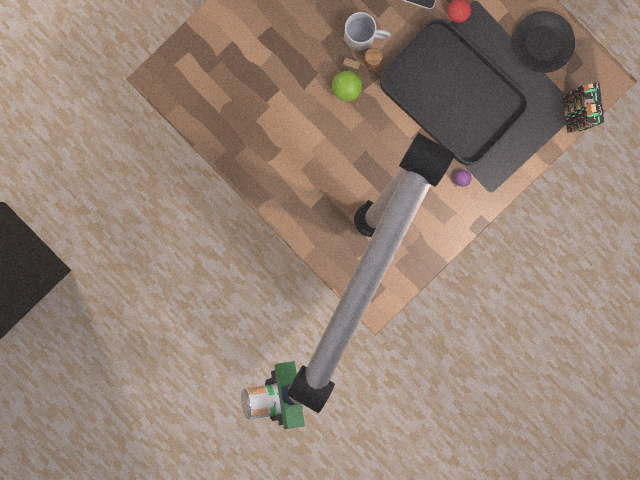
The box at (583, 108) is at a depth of two hundred seven centimetres.
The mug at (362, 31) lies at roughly two hundred twenty-two centimetres from the camera.
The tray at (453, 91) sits two hundred twenty-two centimetres from the camera.
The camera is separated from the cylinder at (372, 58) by two hundred sixteen centimetres.
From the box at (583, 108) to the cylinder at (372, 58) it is forty-nine centimetres.
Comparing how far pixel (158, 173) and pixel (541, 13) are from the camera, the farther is pixel (158, 173).
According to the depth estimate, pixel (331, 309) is two hundred eighty-six centimetres from the camera.
